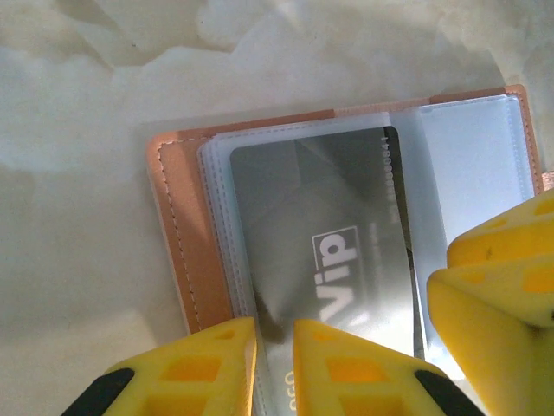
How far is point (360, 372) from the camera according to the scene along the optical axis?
7.1cm

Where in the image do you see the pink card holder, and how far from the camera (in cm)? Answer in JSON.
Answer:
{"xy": [177, 234], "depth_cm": 9.2}

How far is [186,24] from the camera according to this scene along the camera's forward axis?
9.8cm

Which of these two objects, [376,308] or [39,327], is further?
[376,308]

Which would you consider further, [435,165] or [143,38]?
[435,165]

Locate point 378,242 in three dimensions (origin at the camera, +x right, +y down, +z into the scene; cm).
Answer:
(3.3, 1.0, 10.6)

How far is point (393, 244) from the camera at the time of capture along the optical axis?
0.108 metres

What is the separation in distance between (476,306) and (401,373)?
1.9 cm

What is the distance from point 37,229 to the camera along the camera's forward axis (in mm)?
83

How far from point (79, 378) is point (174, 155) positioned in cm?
6.2

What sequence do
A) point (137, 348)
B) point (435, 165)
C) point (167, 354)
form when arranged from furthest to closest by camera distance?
point (435, 165) → point (137, 348) → point (167, 354)

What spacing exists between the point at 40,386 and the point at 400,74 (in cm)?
14.8

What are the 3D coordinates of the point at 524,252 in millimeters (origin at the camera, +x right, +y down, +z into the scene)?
(64, 11, 85)

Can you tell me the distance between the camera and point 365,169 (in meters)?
0.104

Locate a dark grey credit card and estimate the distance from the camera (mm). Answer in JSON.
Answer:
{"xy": [329, 234], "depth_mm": 100}

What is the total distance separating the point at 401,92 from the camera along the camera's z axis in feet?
0.417

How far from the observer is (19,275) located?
0.081 m

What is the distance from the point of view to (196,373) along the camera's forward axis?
7.2 cm

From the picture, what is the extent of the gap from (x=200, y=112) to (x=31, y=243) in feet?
0.180
